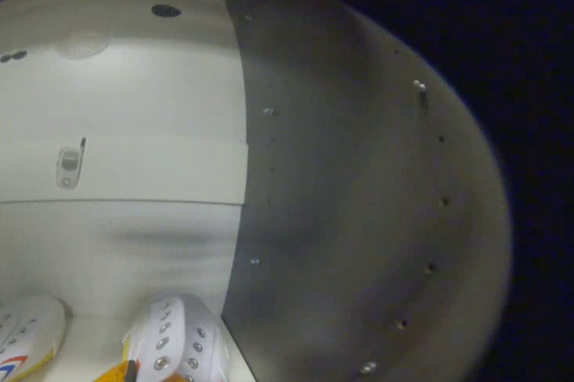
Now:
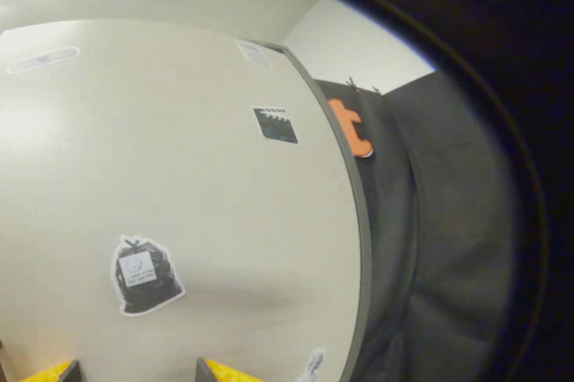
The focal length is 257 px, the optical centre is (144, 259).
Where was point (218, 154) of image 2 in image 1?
out of view
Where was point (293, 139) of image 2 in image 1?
out of view
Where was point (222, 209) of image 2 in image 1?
out of view
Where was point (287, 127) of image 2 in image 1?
out of view
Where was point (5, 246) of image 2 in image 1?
out of view
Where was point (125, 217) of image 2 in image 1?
out of view
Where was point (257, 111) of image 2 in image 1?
out of view
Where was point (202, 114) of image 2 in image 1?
out of view
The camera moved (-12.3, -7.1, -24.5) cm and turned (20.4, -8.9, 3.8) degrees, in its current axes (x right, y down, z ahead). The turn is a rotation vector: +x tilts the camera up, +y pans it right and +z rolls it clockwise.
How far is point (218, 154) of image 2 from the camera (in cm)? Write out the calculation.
Match in image 1: out of view, so can't triangulate
Depth ≈ 16.2 cm
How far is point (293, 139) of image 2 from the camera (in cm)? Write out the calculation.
Match in image 1: out of view, so can't triangulate
Depth ≈ 16.7 cm
